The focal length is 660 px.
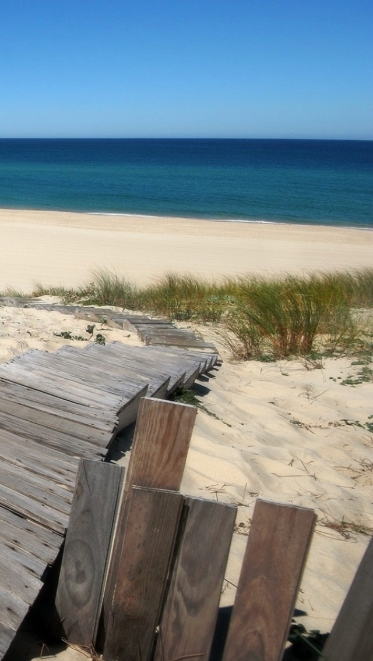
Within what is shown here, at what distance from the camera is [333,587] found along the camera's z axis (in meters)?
2.65

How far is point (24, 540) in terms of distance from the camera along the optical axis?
2205 mm

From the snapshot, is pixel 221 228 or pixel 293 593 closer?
pixel 293 593

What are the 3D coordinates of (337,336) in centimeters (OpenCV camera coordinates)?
(145, 6, 636)

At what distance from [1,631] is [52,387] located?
172 cm

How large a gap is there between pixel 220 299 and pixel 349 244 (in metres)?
12.9

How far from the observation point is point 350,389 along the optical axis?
5.16 meters

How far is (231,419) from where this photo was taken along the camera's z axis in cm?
438

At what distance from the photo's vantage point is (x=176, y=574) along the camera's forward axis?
74.7 inches

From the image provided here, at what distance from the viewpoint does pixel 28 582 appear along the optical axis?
205 centimetres

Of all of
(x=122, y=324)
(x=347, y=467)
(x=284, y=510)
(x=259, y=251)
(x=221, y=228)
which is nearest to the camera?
(x=284, y=510)

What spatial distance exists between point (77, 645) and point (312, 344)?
4.42 m

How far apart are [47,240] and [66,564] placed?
15173 mm

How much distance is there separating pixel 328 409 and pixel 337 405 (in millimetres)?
131

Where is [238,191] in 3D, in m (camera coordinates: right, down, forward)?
(3.22, -8.59, 40.88)

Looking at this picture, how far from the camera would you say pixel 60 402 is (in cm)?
334

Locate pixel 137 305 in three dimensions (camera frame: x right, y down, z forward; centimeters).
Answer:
(-58, -29, 778)

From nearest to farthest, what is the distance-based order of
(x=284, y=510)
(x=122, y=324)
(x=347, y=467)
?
(x=284, y=510), (x=347, y=467), (x=122, y=324)

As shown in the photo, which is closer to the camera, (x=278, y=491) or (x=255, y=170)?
(x=278, y=491)

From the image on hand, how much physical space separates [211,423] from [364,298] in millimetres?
4651

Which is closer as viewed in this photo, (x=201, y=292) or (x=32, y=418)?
(x=32, y=418)

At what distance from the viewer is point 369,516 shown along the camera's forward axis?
329 cm

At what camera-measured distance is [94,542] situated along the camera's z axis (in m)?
2.06
